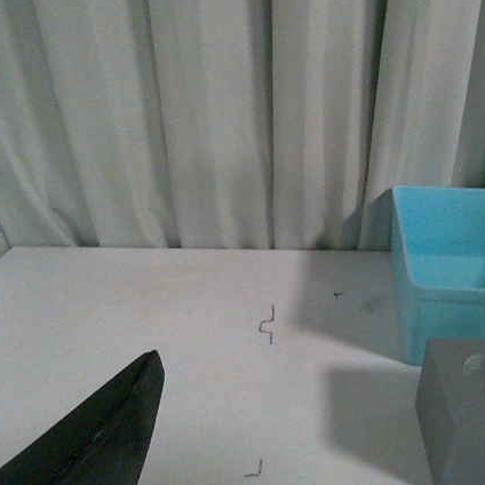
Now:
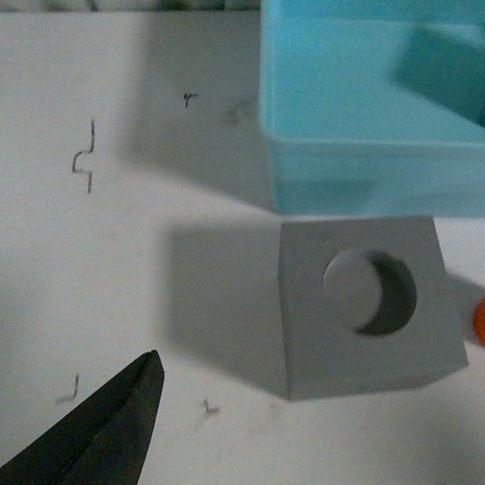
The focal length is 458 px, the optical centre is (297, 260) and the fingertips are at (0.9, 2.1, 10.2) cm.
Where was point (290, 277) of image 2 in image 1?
[439, 365]
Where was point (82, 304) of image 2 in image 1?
[266, 412]
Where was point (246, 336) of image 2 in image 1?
[394, 444]
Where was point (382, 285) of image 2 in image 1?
out of view
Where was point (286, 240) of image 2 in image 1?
[431, 348]
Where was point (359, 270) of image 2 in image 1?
out of view
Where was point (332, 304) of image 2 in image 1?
[473, 387]
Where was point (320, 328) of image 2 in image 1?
[467, 396]
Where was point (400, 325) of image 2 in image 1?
out of view
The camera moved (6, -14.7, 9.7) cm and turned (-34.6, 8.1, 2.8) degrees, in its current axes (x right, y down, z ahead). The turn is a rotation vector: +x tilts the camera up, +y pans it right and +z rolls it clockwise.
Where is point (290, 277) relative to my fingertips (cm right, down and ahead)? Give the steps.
Match in image 1: (439, 365)
Lens distortion: small
With the camera's turn undone = (439, 365) rotated by (34.6, -8.1, -2.8) degrees = (372, 73)
Parallax in y = 73 − 277 = -204 px
Pixels from centre = 73 − 260 = -187 px
Depth = (focal length × move down − pixels from centre × move ahead) ÷ parallax = (458 × (-14.7) − (-187) × 9.7) ÷ (-204) = (-6732.6 − (-1813.9)) ÷ (-204) = -4918.7 ÷ (-204) = 24.1 cm
Right of the camera = (x − centre x) × depth ÷ focal length = (290 − 297) × 24.1 ÷ 458 = -0.4 cm
Down from the camera = (y − centre y) × depth ÷ focal length = (277 − 260) × 24.1 ÷ 458 = 0.9 cm
From the fingertips = (right, down, depth) − fingertips = (-0.4, 0.9, 24.1) − (0.9, 2.1, 10.2) = (-1.3, -1.2, 13.9) cm
Between the fingers? no
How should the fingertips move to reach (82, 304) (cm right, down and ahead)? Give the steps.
Match in image 1: (266, 412)
Lens distortion: small
With the camera's turn undone = (266, 412) rotated by (34.6, -8.1, -2.8) degrees = (199, 129)
Parallax in y = 129 − 304 = -175 px
Pixels from centre = 129 − 260 = -131 px
Depth = (focal length × move down − pixels from centre × move ahead) ÷ parallax = (458 × (-14.7) − (-131) × 9.7) ÷ (-175) = (-6732.6 − (-1270.7)) ÷ (-175) = -5461.9 ÷ (-175) = 31.2 cm
Right of the camera = (x − centre x) × depth ÷ focal length = (82 − 297) × 31.2 ÷ 458 = -14.6 cm
Down from the camera = (y − centre y) × depth ÷ focal length = (304 − 260) × 31.2 ÷ 458 = 3.0 cm
From the fingertips = (right, down, depth) − fingertips = (-14.6, 3.0, 31.2) − (0.9, 2.1, 10.2) = (-15.5, 0.9, 21.0) cm
Between the fingers? no
